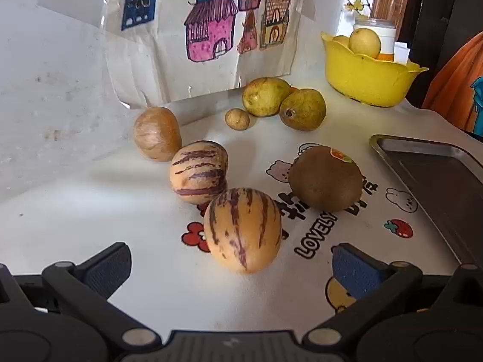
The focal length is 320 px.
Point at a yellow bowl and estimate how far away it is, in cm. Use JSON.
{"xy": [369, 78], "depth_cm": 48.9}
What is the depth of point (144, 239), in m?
0.209
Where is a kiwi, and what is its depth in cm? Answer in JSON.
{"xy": [326, 177], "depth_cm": 24.3}
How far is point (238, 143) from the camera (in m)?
0.346
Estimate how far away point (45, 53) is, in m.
0.198
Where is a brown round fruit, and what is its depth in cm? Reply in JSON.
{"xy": [157, 134], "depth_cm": 26.8}
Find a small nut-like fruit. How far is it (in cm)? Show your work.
Location: (237, 119)
Edge pixels: (225, 119), (251, 119)
Apparent size = 251 − 225 = 26 px
Physical size ≈ 3.2 cm
Depth = focal length × physical size / apparent size = 320 × 3.2 / 26 = 39.4 cm
